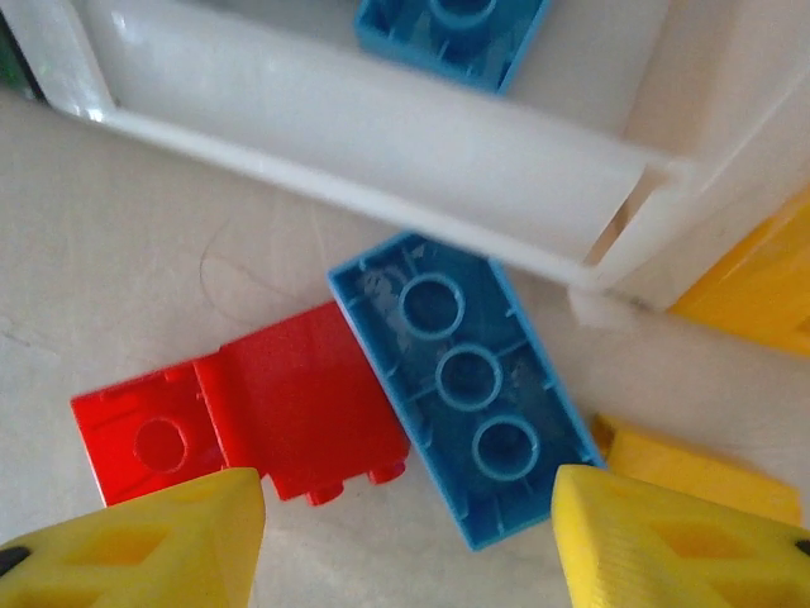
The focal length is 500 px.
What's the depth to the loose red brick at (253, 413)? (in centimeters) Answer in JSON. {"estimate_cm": 11.0}
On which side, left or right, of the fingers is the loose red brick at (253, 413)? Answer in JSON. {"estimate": "left"}
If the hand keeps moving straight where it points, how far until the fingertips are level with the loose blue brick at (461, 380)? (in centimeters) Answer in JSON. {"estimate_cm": 2.0}
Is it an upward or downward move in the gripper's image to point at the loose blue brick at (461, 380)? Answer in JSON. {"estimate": "up"}
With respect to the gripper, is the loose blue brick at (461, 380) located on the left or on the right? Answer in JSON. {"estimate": "right"}
